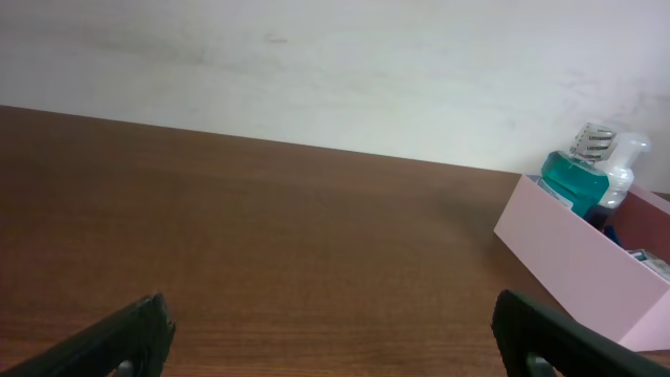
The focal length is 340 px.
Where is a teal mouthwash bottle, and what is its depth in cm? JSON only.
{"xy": [576, 182], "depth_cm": 37.6}
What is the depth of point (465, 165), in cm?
67.6
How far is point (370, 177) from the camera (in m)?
0.556
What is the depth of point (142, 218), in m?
0.377
